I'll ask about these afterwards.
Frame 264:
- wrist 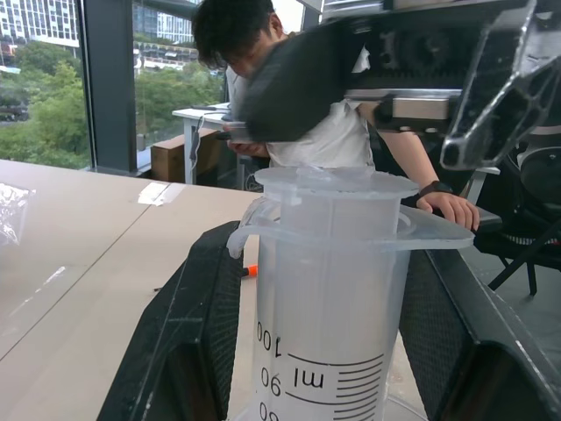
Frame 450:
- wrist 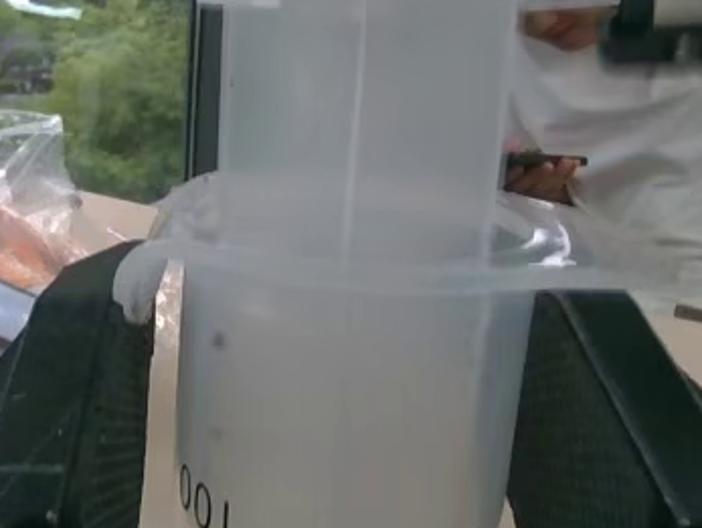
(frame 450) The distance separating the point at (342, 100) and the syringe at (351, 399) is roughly 1.1 inches.
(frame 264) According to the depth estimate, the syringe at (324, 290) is 3.0 inches from the camera.
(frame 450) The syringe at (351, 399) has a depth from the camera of 3.1 inches.
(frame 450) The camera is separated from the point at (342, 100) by 2.9 inches.
